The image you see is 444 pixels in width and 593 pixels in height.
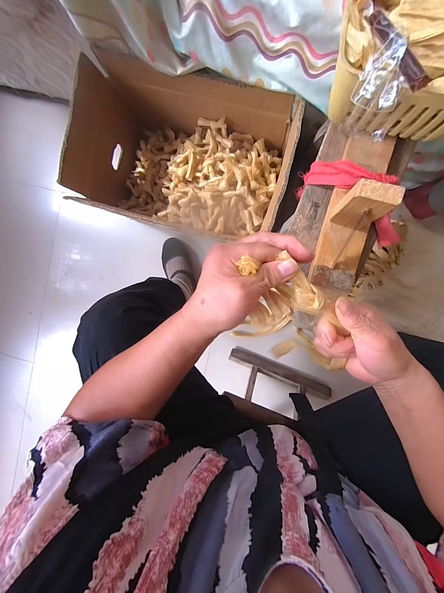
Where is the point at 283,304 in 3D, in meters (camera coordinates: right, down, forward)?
(0.065, 0.007, 0.243)

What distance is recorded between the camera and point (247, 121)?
0.54m

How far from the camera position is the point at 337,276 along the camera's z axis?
325 mm

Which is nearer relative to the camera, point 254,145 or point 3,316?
point 254,145

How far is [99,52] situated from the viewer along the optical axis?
462mm

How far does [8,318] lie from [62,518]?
1.13m

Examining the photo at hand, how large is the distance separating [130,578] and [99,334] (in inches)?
8.69

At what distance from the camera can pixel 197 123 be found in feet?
1.88

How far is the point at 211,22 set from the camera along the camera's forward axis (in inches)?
13.04

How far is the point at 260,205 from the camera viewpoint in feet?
1.81

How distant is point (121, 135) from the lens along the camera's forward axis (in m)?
0.63

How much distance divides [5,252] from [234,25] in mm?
1140

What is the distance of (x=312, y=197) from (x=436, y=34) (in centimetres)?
18.6

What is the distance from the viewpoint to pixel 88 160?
544mm

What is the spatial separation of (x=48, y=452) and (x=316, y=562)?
0.25 meters

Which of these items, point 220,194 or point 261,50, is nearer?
point 261,50

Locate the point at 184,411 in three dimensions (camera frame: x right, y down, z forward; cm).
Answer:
(-5.8, 17.8, 37.4)

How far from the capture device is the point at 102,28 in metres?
0.36

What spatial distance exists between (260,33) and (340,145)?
0.21m

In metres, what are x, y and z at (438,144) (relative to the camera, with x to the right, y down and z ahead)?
(0.416, -0.293, 0.430)

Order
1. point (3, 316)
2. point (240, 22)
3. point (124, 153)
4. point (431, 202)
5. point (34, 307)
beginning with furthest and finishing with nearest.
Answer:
point (3, 316) > point (34, 307) > point (124, 153) > point (431, 202) > point (240, 22)

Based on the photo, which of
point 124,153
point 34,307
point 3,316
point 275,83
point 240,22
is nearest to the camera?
point 240,22

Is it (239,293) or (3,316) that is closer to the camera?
(239,293)
